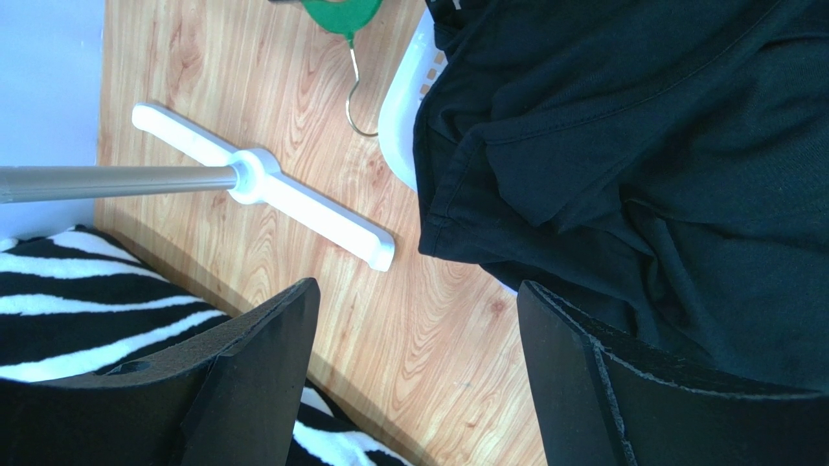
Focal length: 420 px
Query: Do the jaws appear to the right of the black cloth at x=623, y=120? (yes/no)
Result: No
Query: For the black cloth at x=623, y=120, the stationary target, which direction must the white basket at x=421, y=66 be moved horizontally in the image?
Result: right
Query: Would the fingertips move past the white basket at x=421, y=66 with the gripper advancing 30 centimetres? (yes/no)
Result: Yes
Query: Would a 5.9 centimetres advance along the gripper axis move the fingertips beyond the level of the black cloth at x=623, y=120? (yes/no)
Result: No
